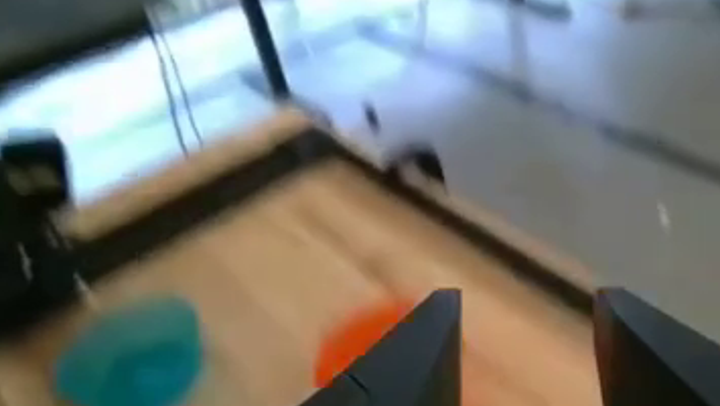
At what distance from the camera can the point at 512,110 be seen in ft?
8.643

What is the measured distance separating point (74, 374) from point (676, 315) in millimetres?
1451

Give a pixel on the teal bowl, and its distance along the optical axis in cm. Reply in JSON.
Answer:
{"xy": [128, 362], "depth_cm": 62.8}

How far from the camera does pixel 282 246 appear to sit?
0.743 meters

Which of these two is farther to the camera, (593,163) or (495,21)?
(495,21)

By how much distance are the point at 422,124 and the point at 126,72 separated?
69.20 inches

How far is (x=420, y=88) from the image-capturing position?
2.983m

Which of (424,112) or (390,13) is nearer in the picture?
(424,112)

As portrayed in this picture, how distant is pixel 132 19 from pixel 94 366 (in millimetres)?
635

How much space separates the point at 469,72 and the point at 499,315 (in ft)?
8.404

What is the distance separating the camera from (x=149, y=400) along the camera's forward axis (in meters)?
0.602

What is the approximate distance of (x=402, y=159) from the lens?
789 mm

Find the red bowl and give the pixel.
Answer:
[372,340]

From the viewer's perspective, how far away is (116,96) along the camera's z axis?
341.8cm

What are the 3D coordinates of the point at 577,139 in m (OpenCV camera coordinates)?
(0.812, -0.240, 2.360)

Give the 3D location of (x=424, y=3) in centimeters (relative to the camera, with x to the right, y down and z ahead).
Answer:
(39.5, -118.0, 386.7)

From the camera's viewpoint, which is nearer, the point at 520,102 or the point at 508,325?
the point at 508,325

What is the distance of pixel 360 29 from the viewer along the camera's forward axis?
3.721 m

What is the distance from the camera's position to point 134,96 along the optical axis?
3.379 meters
